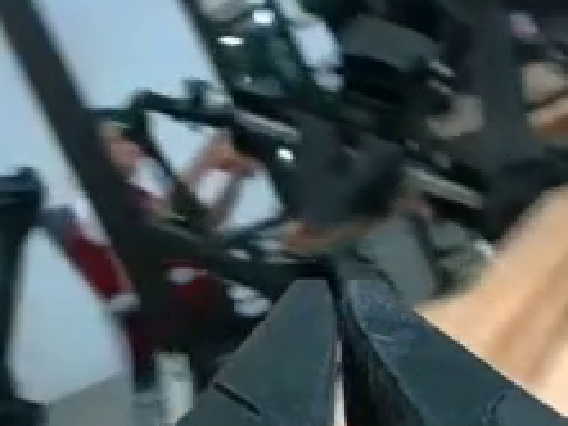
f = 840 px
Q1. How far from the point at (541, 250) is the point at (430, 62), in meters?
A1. 0.185 m.

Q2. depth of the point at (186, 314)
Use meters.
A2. 0.836 m.

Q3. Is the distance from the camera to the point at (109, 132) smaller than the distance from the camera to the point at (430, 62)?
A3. No.

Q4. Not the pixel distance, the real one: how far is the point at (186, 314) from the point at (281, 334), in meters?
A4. 0.758 m.

